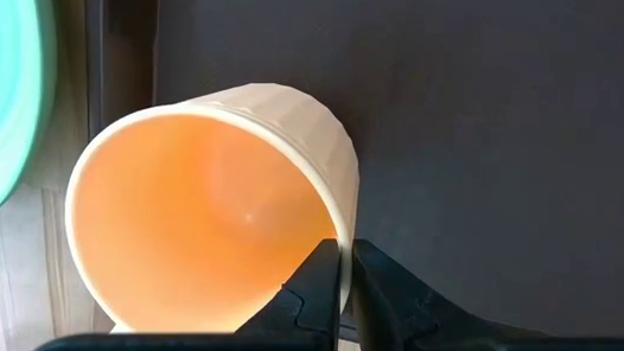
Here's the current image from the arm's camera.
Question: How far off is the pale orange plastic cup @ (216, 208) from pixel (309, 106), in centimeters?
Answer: 5.8

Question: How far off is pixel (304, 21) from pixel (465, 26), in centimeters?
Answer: 7.0

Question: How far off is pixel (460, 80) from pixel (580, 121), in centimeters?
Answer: 5.7

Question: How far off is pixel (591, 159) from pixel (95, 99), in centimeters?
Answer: 23.4

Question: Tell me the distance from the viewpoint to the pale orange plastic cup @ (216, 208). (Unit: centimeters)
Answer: 16.2

